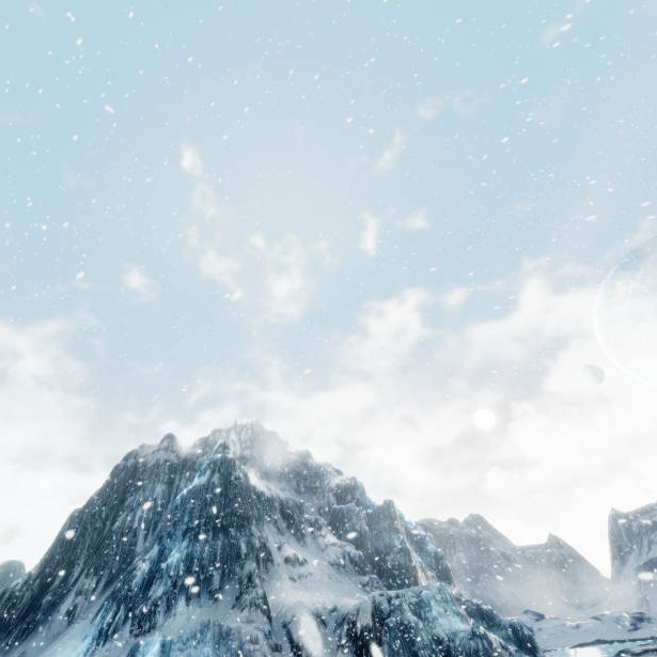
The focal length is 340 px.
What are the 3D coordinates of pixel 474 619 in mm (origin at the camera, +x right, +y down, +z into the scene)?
(7970, 16399, 18515)

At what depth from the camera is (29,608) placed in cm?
2743

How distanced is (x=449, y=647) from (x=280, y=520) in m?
21.2

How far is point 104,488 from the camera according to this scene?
36.8 m

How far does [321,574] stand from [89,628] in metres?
16.8

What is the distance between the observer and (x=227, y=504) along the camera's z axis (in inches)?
1144

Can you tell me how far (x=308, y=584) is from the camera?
84.3ft

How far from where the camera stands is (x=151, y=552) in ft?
84.4

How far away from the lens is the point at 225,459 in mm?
32990

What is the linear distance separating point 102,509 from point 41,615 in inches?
361

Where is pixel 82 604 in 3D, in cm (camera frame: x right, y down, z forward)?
(-1995, 2313, 2702)

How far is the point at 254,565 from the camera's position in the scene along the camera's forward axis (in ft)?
71.1

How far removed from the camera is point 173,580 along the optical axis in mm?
23136

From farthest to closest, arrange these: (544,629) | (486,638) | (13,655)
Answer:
(544,629)
(13,655)
(486,638)

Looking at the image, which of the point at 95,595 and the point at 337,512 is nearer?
the point at 95,595

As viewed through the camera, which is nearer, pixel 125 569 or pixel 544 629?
pixel 125 569

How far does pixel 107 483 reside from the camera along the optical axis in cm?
3744

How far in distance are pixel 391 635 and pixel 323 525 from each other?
65.3ft

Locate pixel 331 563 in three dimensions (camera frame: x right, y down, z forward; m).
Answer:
(0.24, 21.38, 29.52)

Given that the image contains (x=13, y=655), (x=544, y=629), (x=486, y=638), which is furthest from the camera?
(x=544, y=629)

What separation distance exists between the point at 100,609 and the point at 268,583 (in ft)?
41.2

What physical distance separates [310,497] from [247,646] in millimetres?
27997

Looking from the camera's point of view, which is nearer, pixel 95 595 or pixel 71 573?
pixel 95 595
